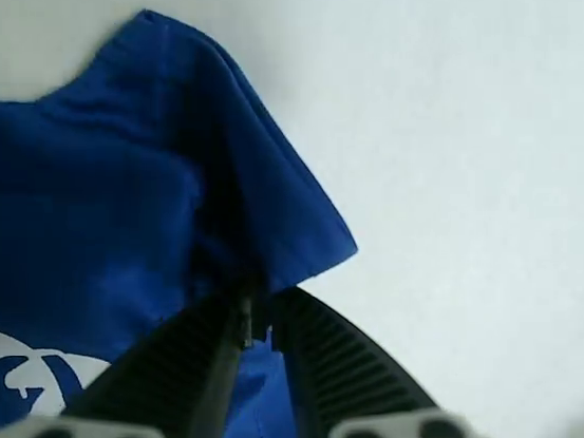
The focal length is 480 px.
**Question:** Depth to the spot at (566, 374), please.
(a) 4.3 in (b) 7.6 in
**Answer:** (b) 7.6 in

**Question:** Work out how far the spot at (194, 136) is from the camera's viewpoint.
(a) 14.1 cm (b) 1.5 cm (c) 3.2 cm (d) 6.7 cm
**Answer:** (a) 14.1 cm

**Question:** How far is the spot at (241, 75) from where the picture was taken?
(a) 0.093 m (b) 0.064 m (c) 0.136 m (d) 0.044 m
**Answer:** (c) 0.136 m

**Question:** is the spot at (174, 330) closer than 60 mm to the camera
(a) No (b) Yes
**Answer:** (a) No

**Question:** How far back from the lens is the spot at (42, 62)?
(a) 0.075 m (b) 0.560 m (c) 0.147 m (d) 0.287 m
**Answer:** (c) 0.147 m

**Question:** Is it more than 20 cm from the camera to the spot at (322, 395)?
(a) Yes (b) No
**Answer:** (b) No

